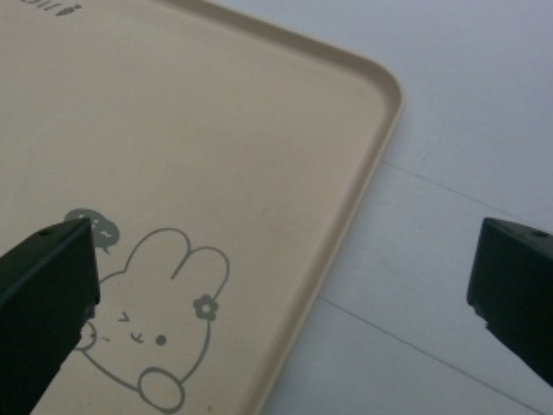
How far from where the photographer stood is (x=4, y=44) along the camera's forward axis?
24.7 cm

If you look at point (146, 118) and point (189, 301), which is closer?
point (189, 301)

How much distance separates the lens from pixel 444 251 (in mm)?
199

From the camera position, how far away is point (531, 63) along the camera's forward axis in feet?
0.91

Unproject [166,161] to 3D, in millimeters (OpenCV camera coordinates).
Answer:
(-62, -26, 209)

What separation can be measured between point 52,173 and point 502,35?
1.059 feet

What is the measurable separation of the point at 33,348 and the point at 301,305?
0.13 meters

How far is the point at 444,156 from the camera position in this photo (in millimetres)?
229

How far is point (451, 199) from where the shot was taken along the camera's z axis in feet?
0.70

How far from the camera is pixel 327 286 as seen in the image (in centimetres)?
18.3

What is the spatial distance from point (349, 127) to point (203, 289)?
0.425ft

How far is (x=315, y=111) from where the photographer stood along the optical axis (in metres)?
0.23

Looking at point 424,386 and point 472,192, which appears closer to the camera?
point 424,386

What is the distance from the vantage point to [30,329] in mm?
62

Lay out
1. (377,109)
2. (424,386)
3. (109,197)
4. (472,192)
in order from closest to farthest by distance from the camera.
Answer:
1. (424,386)
2. (109,197)
3. (472,192)
4. (377,109)

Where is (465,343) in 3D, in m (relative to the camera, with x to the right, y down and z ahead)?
(0.086, 0.062, 0.178)
